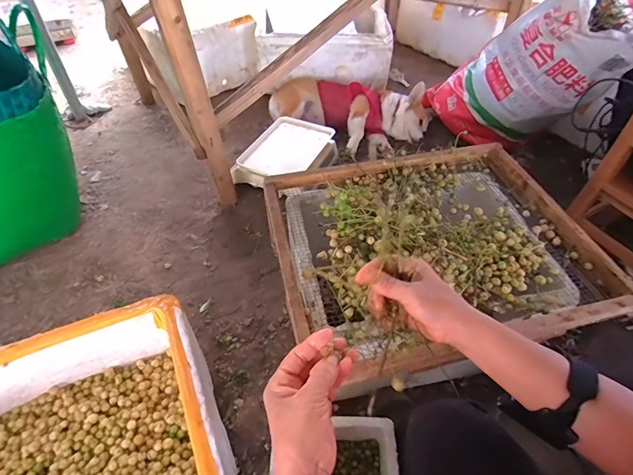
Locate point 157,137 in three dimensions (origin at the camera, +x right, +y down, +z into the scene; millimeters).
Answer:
(-611, -384, 1417)

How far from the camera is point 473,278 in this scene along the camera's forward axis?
637 millimetres

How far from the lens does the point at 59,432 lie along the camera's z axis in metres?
0.609

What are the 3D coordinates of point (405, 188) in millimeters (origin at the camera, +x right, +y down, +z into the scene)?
(190, -106, 787)

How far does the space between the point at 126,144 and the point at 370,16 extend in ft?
4.052

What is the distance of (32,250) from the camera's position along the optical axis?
1055 millimetres

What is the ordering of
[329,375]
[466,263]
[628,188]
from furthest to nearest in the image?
[628,188] > [466,263] > [329,375]

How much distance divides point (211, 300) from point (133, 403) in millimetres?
353

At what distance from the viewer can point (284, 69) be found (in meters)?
1.072

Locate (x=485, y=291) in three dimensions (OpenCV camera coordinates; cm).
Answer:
(29.2, 9.3, 63.7)

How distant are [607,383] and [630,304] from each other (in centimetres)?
37.6

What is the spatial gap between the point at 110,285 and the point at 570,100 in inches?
56.58

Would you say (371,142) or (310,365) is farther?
(371,142)

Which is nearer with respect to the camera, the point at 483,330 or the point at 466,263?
the point at 483,330

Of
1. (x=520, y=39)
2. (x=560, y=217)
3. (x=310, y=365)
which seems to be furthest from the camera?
(x=520, y=39)

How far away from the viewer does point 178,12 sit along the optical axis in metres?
0.761

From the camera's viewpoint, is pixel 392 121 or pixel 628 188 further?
pixel 392 121

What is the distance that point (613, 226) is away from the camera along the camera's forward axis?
1133mm

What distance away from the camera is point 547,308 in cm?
62.5

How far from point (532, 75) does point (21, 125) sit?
1361mm

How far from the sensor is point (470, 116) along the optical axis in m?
1.334

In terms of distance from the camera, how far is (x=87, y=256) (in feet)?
3.484

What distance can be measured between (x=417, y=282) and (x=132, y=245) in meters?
0.955
